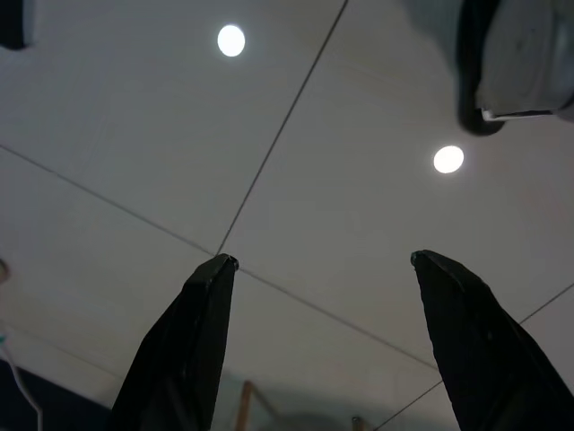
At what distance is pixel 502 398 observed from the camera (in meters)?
0.068

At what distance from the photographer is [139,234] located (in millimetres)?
728

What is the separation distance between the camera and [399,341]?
76.2cm

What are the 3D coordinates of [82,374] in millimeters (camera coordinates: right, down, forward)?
(-557, 427, 962)

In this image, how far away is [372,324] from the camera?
0.749 metres

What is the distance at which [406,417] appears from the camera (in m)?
0.877

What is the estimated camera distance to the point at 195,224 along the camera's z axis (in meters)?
0.690

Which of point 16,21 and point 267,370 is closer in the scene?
point 16,21

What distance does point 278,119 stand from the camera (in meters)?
0.573

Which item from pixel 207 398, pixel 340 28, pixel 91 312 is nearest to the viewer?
pixel 207 398

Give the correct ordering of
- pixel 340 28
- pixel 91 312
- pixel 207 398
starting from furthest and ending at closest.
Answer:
pixel 91 312, pixel 340 28, pixel 207 398

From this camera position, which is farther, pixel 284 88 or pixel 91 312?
pixel 91 312

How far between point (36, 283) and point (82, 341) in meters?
0.182

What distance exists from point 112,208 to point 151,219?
84mm

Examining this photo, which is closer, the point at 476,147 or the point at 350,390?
the point at 476,147

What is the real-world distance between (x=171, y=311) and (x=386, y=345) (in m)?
0.776

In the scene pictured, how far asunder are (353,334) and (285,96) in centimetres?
50.4

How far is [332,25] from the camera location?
1.642 feet

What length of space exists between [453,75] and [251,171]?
0.339 metres

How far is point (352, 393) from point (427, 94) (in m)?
0.693

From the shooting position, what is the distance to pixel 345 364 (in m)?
0.818

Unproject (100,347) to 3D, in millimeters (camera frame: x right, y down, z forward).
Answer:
(-472, 331, 897)

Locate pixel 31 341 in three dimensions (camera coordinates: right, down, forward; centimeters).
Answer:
(-65.9, 32.3, 91.8)
